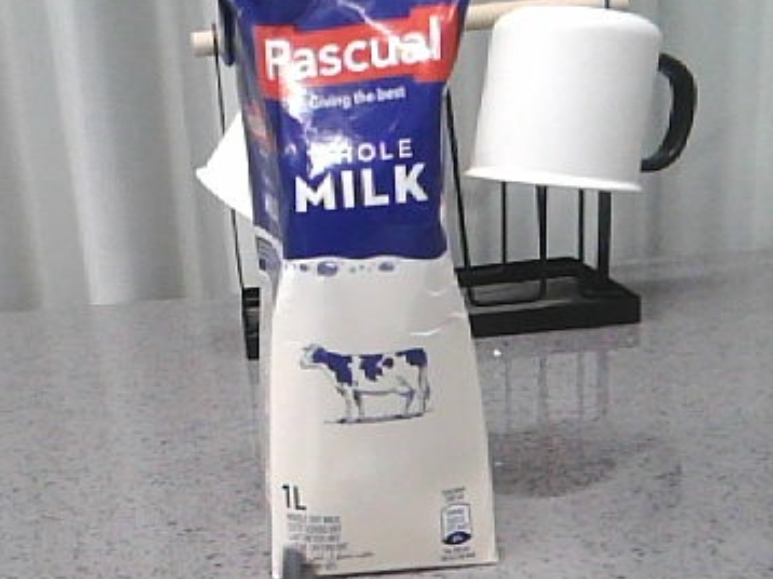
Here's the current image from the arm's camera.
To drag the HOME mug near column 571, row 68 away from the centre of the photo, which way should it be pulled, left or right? Right
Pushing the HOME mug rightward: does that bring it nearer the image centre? No
